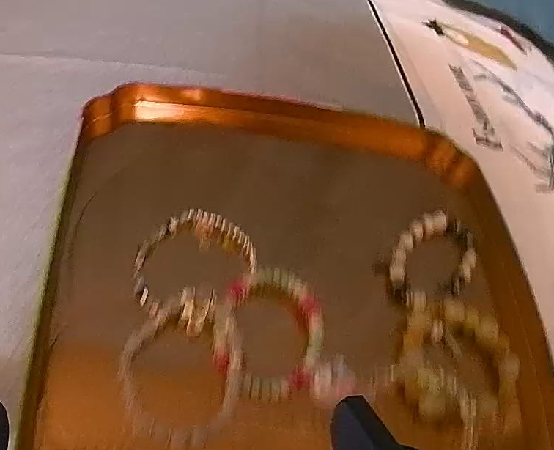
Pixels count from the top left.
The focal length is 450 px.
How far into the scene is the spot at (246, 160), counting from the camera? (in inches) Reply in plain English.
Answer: Its depth is about 10.1 in.
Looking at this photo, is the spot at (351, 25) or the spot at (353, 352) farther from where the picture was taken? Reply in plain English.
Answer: Farther: the spot at (351, 25)
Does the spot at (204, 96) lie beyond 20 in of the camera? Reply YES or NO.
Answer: NO
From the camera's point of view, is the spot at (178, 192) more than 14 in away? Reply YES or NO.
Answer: NO
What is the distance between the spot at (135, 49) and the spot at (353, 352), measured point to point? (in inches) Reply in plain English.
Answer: About 10.1 in apart.
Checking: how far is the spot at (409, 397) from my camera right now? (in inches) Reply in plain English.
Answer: 7.5 in, roughly.
